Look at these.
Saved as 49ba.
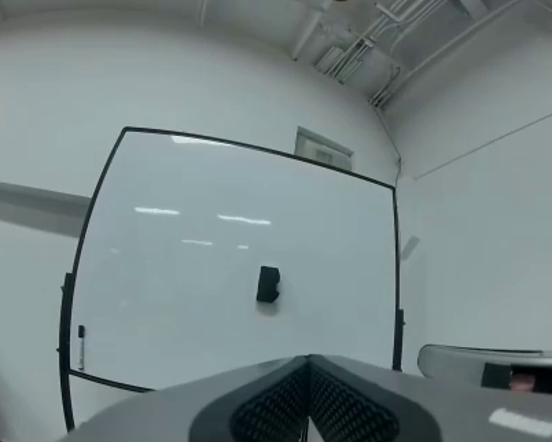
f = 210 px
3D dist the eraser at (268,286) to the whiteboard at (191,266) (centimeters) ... 24.3
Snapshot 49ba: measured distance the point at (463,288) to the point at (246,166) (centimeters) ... 139.5
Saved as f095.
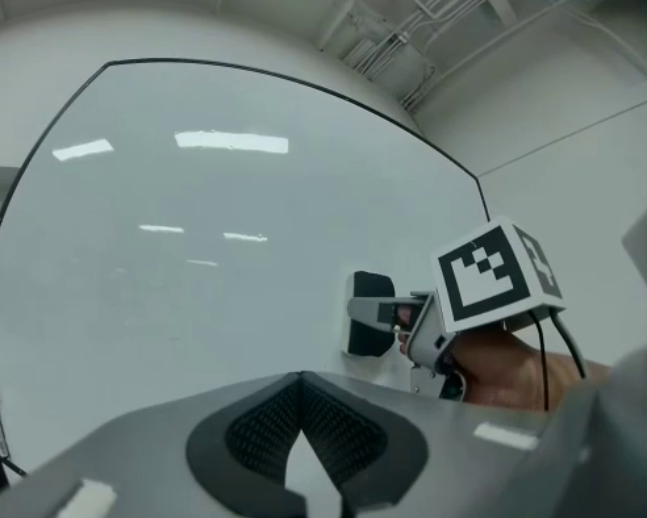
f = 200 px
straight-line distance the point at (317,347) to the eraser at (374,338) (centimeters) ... 7.5
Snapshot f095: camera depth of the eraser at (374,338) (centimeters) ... 24.5
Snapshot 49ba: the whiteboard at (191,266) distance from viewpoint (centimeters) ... 61.6
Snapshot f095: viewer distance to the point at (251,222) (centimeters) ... 25.2
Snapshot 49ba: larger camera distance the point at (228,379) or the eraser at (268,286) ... eraser at (268,286)
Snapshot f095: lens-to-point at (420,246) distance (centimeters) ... 37.9
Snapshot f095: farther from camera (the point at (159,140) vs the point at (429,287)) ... point at (429,287)
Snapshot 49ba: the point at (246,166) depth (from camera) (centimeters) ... 77.4
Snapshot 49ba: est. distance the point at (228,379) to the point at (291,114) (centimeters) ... 155.7
